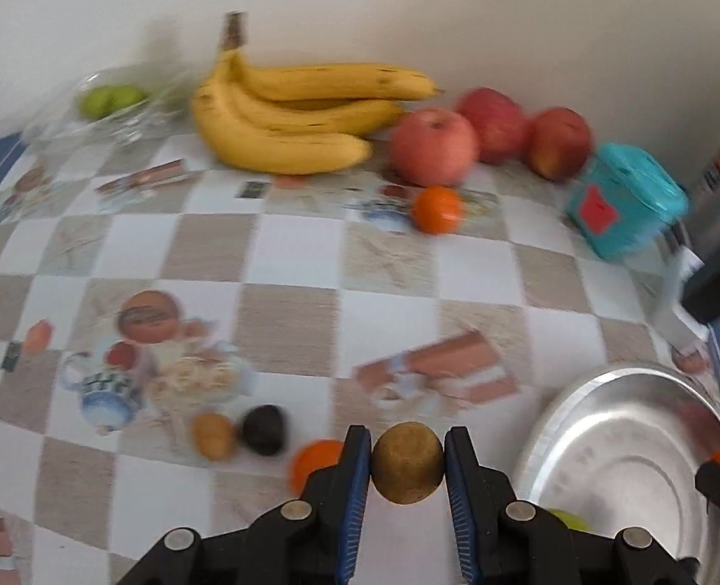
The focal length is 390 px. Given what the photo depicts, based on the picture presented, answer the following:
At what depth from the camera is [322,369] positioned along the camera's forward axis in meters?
0.228

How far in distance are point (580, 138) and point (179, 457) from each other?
0.420 m

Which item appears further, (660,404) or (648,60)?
(648,60)

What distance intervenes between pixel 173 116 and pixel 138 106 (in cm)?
4.4

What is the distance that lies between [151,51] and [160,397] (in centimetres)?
38.6

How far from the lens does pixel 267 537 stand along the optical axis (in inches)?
2.46

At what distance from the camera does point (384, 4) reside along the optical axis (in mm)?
310

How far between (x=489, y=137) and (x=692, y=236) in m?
0.276

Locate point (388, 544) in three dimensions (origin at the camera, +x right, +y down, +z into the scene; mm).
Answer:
(12, 133, 175)

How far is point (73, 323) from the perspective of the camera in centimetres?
22.9

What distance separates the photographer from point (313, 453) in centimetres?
17.3

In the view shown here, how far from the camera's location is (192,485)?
184 mm

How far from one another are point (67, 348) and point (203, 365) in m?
0.114

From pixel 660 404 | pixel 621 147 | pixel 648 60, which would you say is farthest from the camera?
pixel 648 60

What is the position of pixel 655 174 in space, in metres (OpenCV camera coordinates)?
(0.247, -0.110, 0.252)

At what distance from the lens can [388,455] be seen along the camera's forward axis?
0.350 feet

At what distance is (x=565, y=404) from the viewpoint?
19.3cm

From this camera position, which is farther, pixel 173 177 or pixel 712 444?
pixel 173 177

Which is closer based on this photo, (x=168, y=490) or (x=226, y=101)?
(x=168, y=490)

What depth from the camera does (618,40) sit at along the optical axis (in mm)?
293

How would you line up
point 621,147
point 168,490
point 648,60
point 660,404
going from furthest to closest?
1. point 648,60
2. point 621,147
3. point 660,404
4. point 168,490

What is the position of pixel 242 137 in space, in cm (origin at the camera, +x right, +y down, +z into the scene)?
(-9.9, -13.0, 29.7)

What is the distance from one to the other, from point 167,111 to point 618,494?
49.4 cm
